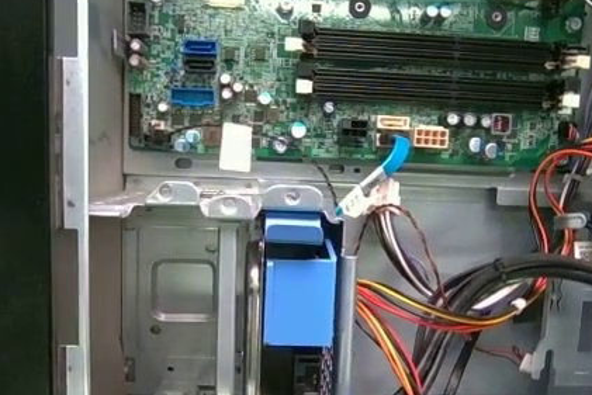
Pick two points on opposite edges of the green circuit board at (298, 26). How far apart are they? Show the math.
Physical size ≈ 24.6 cm
Edges: (127, 23), (582, 31)
Size in pixels = √((582 - 127)² + (31 - 23)²) = 455 px
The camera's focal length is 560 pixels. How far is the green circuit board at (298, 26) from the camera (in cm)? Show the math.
Distance = focal length · physical size / size in pixels = 560 · 24.6 / 455 = 30.3 cm
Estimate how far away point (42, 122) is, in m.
0.140
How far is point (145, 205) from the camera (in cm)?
16.2
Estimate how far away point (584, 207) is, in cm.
29.7
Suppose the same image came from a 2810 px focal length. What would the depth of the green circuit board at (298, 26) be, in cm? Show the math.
Distance = focal length · physical size / size in pixels = 2810 · 24.6 / 455 = 151.9 cm
